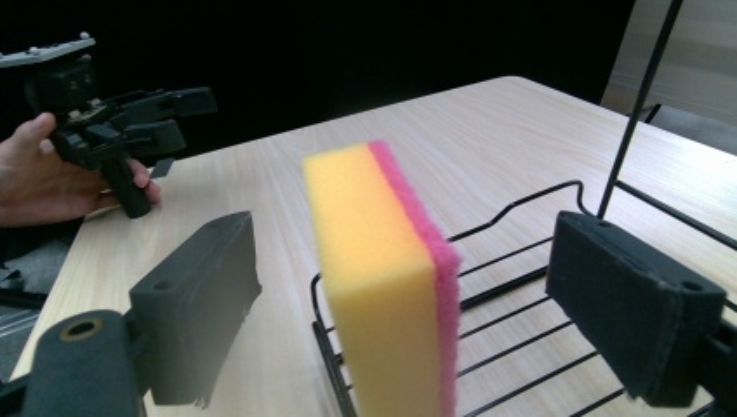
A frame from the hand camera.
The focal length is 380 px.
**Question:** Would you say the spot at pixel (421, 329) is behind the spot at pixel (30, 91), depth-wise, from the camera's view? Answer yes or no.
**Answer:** No

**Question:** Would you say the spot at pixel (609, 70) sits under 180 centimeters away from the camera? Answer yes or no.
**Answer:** Yes

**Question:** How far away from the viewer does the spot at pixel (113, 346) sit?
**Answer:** Around 5.4 centimeters

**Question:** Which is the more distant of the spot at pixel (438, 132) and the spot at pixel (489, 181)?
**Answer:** The spot at pixel (438, 132)

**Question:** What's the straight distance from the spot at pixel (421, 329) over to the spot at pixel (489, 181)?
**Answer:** Around 28.9 centimeters

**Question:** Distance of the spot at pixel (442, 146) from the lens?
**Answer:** Around 42.2 centimeters

